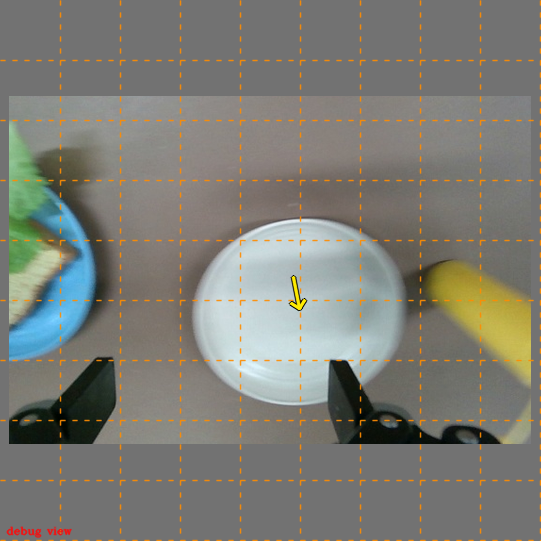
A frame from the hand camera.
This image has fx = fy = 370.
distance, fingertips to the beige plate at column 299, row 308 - 0.205 m
